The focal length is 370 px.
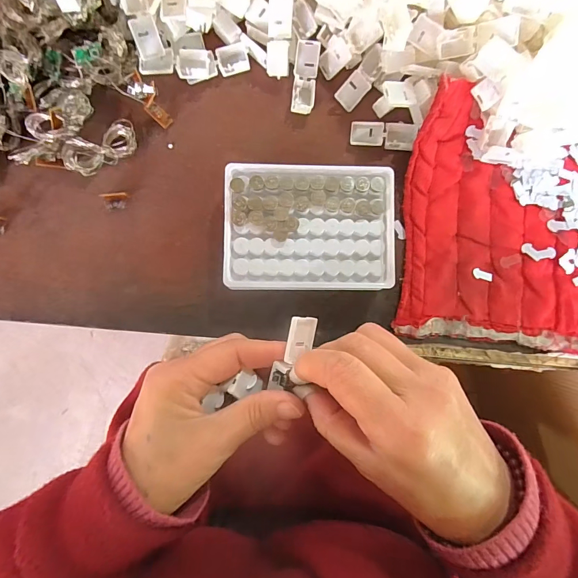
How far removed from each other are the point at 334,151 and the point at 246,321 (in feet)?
0.545

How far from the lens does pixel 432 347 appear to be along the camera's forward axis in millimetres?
311

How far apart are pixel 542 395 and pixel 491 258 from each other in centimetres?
60.4

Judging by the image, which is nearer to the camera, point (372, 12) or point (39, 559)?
point (39, 559)

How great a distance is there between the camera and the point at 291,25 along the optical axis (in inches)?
11.82

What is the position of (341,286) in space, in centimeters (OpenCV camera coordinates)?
(4.1, -0.2, 28.7)

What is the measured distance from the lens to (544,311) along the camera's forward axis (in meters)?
0.307

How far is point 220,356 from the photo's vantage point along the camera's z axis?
20.6 cm

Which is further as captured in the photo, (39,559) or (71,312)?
(71,312)

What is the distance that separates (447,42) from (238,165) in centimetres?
19.1

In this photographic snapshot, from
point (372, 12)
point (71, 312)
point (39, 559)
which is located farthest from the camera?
point (71, 312)

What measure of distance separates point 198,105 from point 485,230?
0.886ft

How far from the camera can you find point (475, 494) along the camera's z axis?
0.170m

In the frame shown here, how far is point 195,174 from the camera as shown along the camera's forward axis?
1.027 ft

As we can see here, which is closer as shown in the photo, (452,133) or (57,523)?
(57,523)

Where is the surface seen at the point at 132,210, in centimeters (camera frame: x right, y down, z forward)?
(-13.3, -6.6, 31.0)

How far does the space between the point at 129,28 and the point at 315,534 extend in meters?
0.392

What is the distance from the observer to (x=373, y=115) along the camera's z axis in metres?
0.319

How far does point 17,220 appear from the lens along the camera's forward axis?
0.312 metres

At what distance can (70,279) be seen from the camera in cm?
31.0

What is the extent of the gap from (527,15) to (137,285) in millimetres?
371

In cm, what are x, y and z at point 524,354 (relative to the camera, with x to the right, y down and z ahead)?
(20.1, 5.6, 31.1)

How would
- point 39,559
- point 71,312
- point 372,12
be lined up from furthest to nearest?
point 71,312 > point 372,12 > point 39,559
